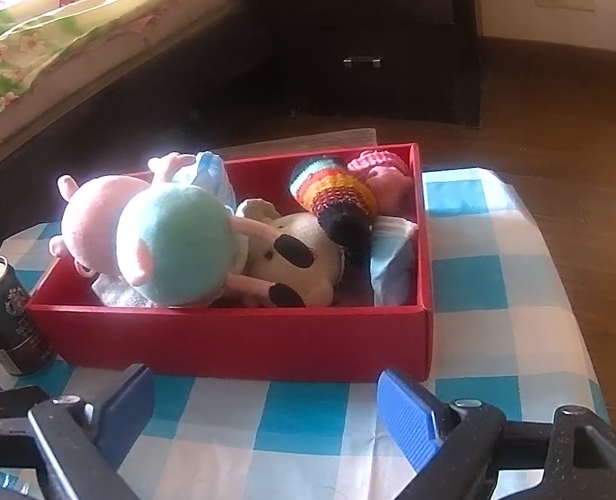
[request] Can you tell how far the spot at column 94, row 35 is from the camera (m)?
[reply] 0.709
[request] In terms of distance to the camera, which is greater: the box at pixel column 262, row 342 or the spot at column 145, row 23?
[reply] spot at column 145, row 23
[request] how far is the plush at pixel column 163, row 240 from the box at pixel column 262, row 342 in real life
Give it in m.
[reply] 0.085
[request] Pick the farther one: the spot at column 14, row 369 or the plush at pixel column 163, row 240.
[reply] spot at column 14, row 369
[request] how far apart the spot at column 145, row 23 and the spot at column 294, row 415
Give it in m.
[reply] 0.800
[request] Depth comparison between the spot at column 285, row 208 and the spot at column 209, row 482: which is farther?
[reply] spot at column 285, row 208
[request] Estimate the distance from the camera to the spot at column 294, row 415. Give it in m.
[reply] 0.300
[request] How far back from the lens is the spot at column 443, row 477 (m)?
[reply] 0.067
